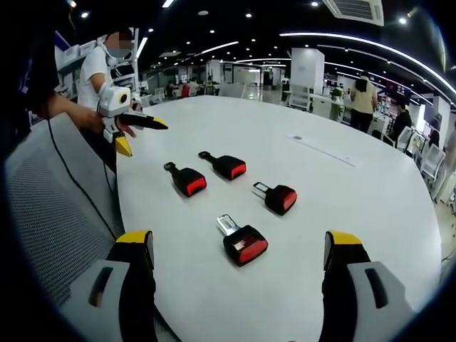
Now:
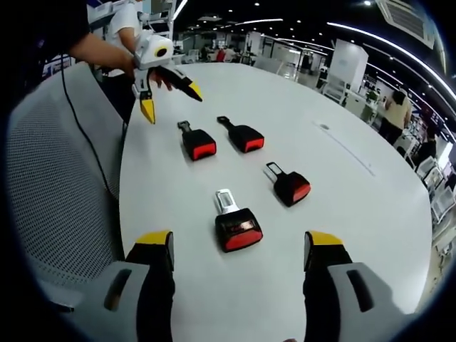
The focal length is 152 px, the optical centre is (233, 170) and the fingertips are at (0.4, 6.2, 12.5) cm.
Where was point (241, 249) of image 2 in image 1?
[252, 260]
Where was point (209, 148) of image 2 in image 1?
[199, 183]
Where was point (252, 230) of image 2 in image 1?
[258, 241]
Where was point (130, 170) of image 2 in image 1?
[131, 216]
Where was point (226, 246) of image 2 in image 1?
[239, 260]
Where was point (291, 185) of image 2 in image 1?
[279, 197]
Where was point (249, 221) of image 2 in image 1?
[253, 235]
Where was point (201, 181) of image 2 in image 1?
[200, 213]
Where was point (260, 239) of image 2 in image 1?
[266, 247]
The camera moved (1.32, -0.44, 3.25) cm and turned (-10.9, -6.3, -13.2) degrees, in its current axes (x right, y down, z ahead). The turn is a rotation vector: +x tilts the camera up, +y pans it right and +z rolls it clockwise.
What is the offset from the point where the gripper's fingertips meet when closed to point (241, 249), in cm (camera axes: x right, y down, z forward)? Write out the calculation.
In image 1: (252, 260)
Lens distortion: too large to triangulate
Depth ≈ 18.0 cm
Right of the camera ≈ 1.1 cm
Down from the camera ≈ 10.4 cm
Offset = (right, down, depth) − fingertips = (1.1, 10.4, 18.0) − (0.4, 6.2, 12.5) = (0.7, 4.2, 5.5) cm
If I closed now, would that point be between the fingertips? no
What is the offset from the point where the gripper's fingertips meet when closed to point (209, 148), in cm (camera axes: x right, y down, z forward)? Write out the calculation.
In image 1: (199, 183)
Lens distortion: small
With the camera's turn undone = (199, 183) rotated by (10.9, 6.3, 13.2) degrees = (217, 148)
Shift in x = 217 − 209 = 8 px, too small to triangulate
Depth ≈ 27.9 cm
Right of the camera = (x − centre x) × depth / focal length = (209 − 233) × 27.9 / 152 = -4.4 cm
Down from the camera = (y − centre y) × depth / focal length = (148 − 170) × 27.9 / 152 = -4.0 cm
Offset = (right, down, depth) − fingertips = (-4.4, -4.0, 27.9) − (0.4, 6.2, 12.5) = (-4.8, -10.2, 15.4) cm
If I closed now, would that point be between the fingertips? no
